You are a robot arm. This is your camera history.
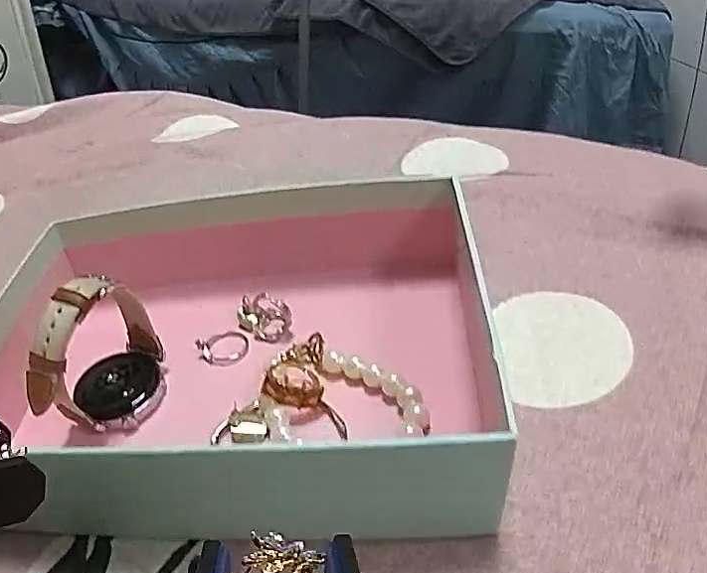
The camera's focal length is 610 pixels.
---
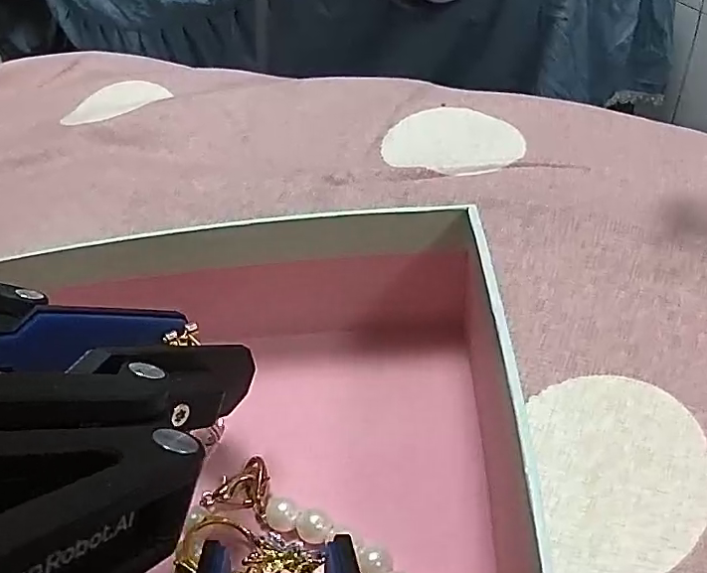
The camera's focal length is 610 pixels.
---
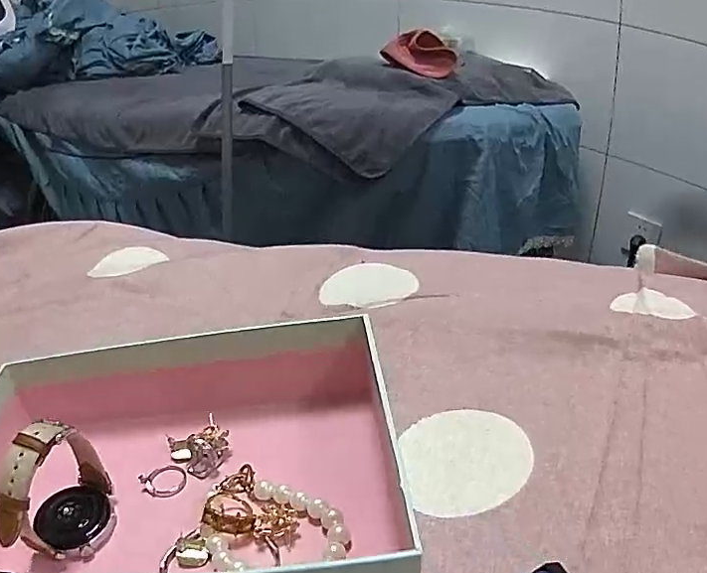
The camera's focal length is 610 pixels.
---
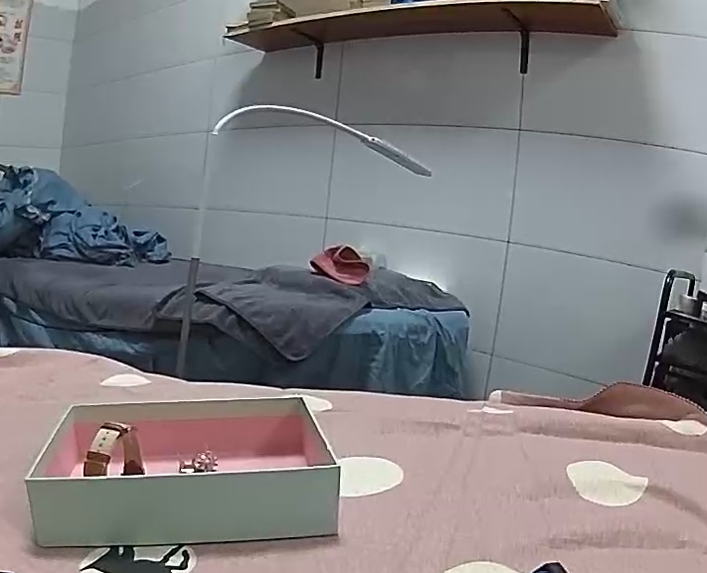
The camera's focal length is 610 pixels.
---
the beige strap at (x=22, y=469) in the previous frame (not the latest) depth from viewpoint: 21.1 cm
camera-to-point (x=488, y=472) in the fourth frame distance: 46.0 cm
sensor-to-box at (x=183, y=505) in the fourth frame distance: 34.3 cm
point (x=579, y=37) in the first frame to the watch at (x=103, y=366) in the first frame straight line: 77.7 cm
